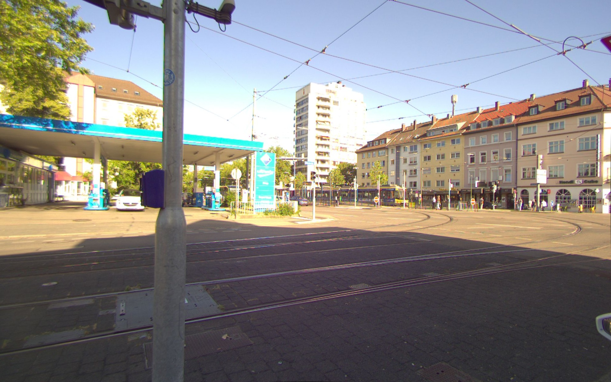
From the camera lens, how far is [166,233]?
10786mm

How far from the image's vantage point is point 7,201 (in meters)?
19.5

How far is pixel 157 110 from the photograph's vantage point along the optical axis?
157 centimetres

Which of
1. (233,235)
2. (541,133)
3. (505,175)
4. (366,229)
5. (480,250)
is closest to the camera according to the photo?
(480,250)

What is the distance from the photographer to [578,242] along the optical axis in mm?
9620

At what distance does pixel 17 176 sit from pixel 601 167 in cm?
6816

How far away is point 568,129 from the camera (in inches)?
1899

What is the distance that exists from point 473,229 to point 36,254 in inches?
547

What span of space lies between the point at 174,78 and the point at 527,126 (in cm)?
6504

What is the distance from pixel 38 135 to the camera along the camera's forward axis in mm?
20217

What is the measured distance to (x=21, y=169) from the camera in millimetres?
25891

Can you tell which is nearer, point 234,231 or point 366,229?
point 234,231

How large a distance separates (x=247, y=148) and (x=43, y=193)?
2503 cm

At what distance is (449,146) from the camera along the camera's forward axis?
65.9 metres

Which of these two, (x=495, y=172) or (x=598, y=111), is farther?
(x=495, y=172)

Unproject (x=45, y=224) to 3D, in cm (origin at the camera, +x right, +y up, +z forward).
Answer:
(-1087, -123, 1300)

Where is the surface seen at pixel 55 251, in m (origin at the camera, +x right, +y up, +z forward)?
(-5.67, -1.25, 7.04)

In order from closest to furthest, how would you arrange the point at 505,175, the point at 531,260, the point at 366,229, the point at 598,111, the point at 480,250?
1. the point at 531,260
2. the point at 480,250
3. the point at 366,229
4. the point at 598,111
5. the point at 505,175

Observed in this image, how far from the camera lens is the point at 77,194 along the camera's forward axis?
41.1 m

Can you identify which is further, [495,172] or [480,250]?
[495,172]

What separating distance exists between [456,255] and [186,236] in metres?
7.79

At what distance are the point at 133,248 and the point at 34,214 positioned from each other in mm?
12085

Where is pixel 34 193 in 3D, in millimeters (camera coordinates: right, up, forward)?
(-25899, 0, 29657)
